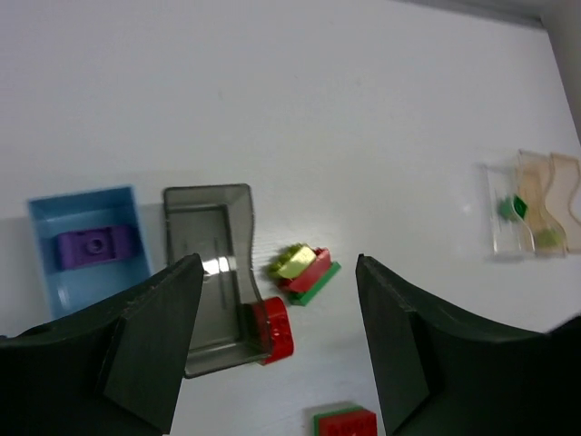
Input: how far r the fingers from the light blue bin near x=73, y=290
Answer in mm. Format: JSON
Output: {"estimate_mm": 255}
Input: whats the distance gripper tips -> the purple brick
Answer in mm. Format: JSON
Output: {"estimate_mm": 232}
